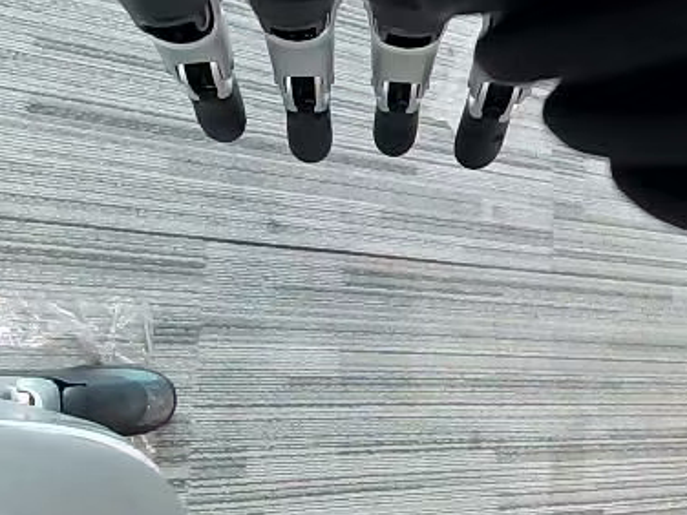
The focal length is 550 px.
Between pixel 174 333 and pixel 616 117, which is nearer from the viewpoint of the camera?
pixel 616 117

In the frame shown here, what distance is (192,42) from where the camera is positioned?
129 mm

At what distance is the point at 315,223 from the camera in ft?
1.955

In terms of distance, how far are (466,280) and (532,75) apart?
1.952 ft

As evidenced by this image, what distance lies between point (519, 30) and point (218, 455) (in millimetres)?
569

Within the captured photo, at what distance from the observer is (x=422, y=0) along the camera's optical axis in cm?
6.4

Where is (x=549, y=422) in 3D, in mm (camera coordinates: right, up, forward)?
(253, -203, 670)

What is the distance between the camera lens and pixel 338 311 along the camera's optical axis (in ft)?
1.970

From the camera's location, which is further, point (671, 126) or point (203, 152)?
point (203, 152)

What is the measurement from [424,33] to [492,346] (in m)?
0.569

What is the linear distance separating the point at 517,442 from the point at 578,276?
0.219 m

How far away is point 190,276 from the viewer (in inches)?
22.29

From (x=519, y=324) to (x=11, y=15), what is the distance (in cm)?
61.7

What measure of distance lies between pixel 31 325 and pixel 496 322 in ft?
1.550

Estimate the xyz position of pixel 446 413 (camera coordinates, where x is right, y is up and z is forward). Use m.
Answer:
(0.118, -0.177, 0.632)

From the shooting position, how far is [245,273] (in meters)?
0.578

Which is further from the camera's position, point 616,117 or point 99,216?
point 99,216

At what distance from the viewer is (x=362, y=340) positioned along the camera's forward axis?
1.991 feet

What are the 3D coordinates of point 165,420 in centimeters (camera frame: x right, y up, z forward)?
(-16.3, -15.1, 55.2)

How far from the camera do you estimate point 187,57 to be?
136mm

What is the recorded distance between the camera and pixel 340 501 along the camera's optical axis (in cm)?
59.7
